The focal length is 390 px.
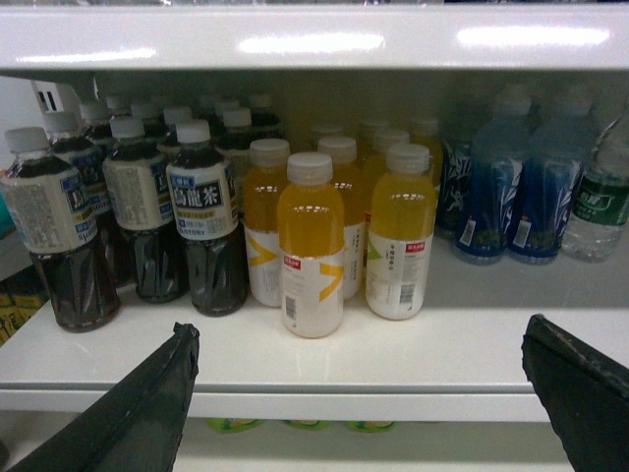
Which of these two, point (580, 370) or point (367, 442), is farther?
point (367, 442)

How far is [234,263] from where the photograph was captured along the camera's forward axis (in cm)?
42.3

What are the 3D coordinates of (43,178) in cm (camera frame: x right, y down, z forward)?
(-24.5, -5.9, 34.3)

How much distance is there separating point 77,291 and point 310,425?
1.246ft

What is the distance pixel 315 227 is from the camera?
35.1 cm

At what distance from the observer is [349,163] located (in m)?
0.400

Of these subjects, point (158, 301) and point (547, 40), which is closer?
point (547, 40)

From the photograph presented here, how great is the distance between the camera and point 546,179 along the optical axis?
0.488 m

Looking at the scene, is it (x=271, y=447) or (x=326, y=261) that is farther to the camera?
(x=271, y=447)

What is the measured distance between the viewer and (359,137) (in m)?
0.486

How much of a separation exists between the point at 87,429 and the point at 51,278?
0.390 metres

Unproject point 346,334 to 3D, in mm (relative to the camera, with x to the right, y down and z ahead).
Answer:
(27, 95, 418)

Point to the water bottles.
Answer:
[600, 202]

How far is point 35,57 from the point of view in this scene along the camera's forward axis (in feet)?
0.703

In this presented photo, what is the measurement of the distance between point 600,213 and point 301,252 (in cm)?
41.6

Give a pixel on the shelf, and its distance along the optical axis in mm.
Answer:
(393, 364), 383 mm

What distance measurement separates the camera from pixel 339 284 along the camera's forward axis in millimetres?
389

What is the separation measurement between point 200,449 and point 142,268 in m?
0.305

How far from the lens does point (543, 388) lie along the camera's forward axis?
93 millimetres
